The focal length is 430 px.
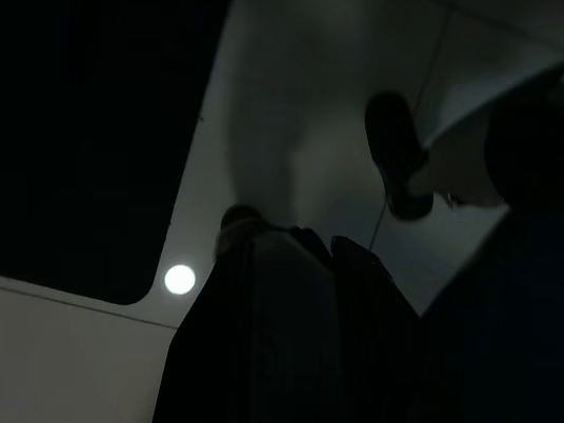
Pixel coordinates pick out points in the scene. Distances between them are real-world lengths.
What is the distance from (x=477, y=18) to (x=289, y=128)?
0.30m

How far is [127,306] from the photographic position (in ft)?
1.95

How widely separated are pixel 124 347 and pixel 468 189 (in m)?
0.49

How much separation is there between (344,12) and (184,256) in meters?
0.39

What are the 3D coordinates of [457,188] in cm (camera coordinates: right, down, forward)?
(16.1, -2.1, 40.0)

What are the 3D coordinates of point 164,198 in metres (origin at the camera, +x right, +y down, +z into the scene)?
(-0.157, -0.018, 0.567)

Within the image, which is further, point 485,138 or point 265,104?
point 265,104

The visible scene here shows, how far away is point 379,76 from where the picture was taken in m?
0.57

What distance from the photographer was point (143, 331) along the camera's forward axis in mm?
603

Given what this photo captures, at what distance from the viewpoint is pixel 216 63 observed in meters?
0.55

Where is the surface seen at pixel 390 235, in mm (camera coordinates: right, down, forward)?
(156, 34, 624)

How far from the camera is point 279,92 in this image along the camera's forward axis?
56.6 cm

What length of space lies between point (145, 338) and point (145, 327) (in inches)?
0.62

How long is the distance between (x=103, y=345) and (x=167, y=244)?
0.17 m

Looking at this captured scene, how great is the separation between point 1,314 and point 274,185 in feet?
1.34

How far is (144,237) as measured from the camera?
0.57m

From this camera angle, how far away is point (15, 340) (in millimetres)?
574

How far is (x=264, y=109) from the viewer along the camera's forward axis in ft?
1.87

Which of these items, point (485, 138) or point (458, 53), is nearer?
point (485, 138)

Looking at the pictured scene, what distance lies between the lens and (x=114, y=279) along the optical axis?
1.885 feet
